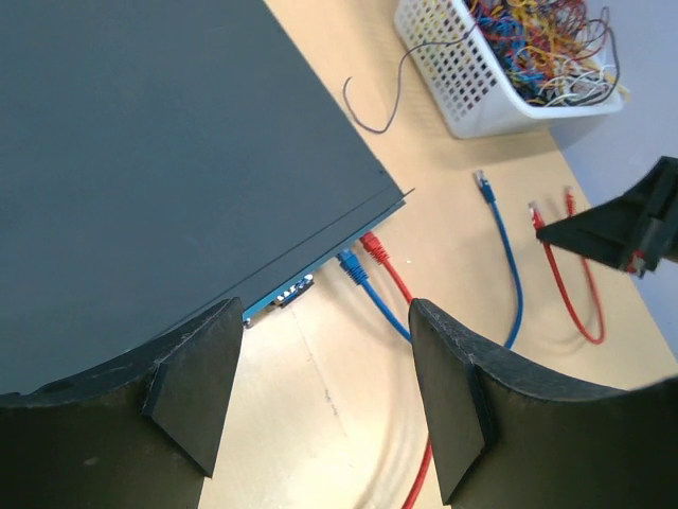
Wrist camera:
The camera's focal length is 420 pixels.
**Distance from camera: which is greater, the surface at (593, 361) or the surface at (378, 475)?
A. the surface at (378, 475)
B. the surface at (593, 361)**
B. the surface at (593, 361)

**Distance from camera: which is greater, the surface at (224, 276) or the surface at (407, 265)?
A. the surface at (224, 276)
B. the surface at (407, 265)**
B. the surface at (407, 265)

**Distance from camera: which is greater, the surface at (594, 270) or the surface at (119, 283)?
A. the surface at (594, 270)
B. the surface at (119, 283)**
A. the surface at (594, 270)

**Depth reading at the surface at (452, 411)?
A. 95 mm
B. 47 mm
C. 66 mm
D. 33 mm**
A. 95 mm

**Straight-line distance, the surface at (593, 361) to the surface at (224, 276)?
A. 485 mm
B. 928 mm
C. 253 mm
D. 1775 mm**
A. 485 mm

**How far from the surface at (378, 475) is the surface at (594, 270)?
A. 731 mm
B. 481 mm**
B. 481 mm

